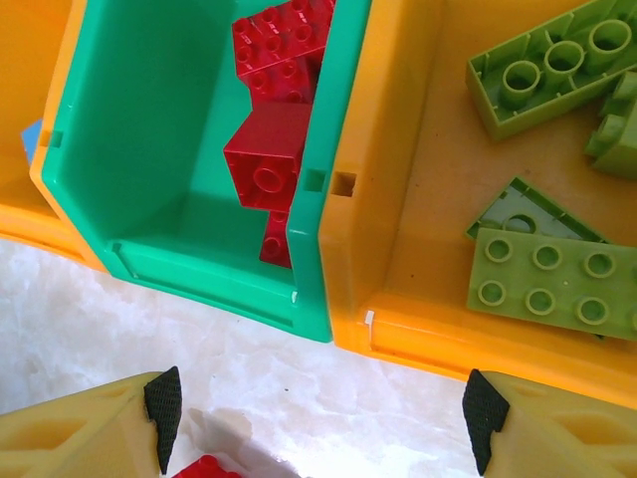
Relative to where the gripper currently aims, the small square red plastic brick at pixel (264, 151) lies 2 cm left and 4 cm up.
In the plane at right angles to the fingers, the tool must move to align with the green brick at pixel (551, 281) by 8 cm right and 0 cm up.
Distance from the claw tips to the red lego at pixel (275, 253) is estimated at 9 cm.
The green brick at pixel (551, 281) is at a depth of 14 cm.
